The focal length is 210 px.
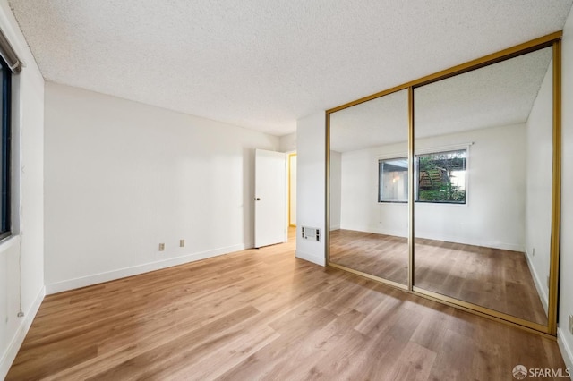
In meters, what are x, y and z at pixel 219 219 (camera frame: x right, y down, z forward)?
(-1.21, 0.53, 3.88)

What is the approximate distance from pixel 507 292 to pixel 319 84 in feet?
10.1

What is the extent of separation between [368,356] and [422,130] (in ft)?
7.91

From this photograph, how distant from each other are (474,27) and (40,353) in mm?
4028

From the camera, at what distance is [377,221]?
3279 millimetres

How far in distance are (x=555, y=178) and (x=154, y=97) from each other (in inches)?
167

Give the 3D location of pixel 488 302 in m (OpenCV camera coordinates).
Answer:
(2.00, 1.12, 2.12)

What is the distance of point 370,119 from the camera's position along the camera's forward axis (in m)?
3.19

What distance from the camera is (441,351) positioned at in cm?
156

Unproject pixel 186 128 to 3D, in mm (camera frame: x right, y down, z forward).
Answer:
(-1626, -1013, 3480)

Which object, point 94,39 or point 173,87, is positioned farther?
point 173,87

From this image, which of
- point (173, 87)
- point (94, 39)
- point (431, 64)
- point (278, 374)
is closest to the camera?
point (278, 374)

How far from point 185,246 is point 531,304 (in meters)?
4.22

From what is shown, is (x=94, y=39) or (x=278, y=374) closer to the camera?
(x=278, y=374)

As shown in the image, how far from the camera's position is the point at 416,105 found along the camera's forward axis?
8.36ft

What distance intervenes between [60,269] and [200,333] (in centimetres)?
208

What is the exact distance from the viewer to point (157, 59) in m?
2.04

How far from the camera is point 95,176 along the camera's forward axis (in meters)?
2.71

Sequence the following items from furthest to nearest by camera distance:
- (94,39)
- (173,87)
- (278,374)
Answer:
(173,87) → (94,39) → (278,374)

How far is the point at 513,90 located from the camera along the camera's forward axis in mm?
2193

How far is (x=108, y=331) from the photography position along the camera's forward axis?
70.6 inches

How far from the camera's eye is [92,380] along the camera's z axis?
131 centimetres

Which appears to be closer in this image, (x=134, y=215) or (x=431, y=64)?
(x=431, y=64)
